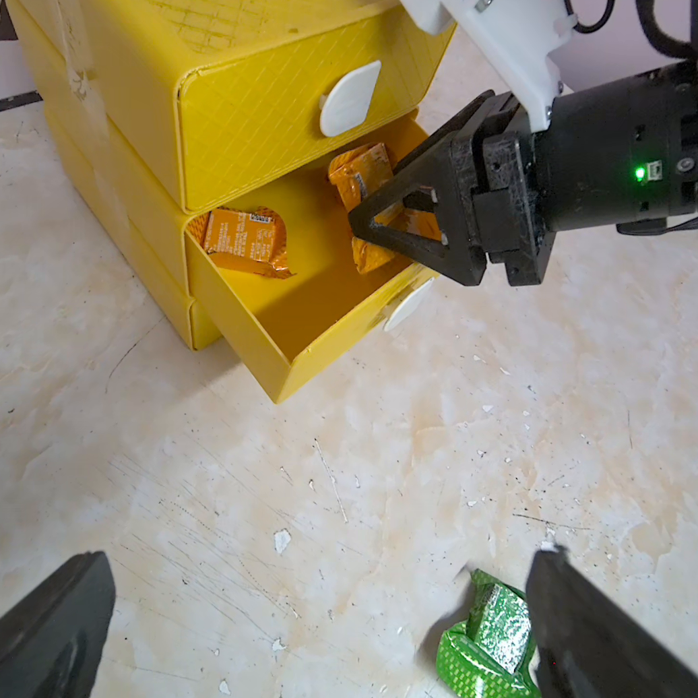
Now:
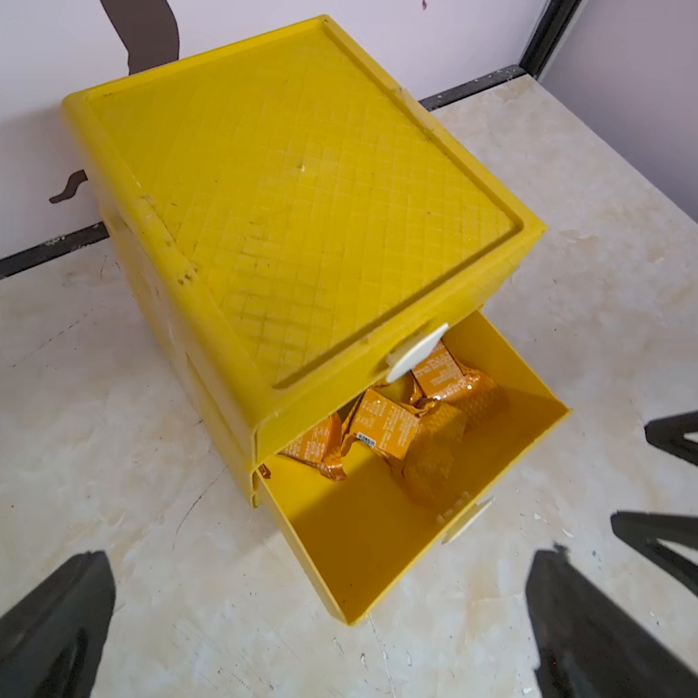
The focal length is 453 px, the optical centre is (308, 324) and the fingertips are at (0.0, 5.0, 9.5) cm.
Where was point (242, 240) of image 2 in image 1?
out of view
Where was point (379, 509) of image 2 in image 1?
[329, 289]
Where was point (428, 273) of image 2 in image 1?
[362, 1]
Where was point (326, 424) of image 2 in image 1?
[270, 227]
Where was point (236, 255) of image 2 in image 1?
out of view
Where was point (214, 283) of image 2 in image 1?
out of view
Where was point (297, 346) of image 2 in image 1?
[223, 34]
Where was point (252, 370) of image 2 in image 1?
[174, 40]
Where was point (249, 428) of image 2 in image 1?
[169, 90]
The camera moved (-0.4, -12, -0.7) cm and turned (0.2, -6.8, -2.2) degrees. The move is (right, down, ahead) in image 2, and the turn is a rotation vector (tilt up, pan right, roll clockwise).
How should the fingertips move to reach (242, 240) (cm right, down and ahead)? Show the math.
Match in image 1: out of view, so can't triangulate
Depth ≈ 21.4 cm
Right of the camera ≈ -3.1 cm
Down from the camera ≈ -3.7 cm
From the fingertips = (right, down, depth) - fingertips = (-3.1, -3.7, 21.4) - (0.0, 5.0, 9.5) = (-3.1, -8.7, 11.9) cm
Between the fingers? no
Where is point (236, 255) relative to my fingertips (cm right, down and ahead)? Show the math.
Match in image 1: out of view, so can't triangulate
Depth ≈ 21.0 cm
Right of the camera ≈ -3.3 cm
Down from the camera ≈ -3.0 cm
From the fingertips = (right, down, depth) - fingertips = (-3.3, -3.0, 21.0) - (0.0, 5.0, 9.5) = (-3.3, -8.0, 11.5) cm
Between the fingers? no
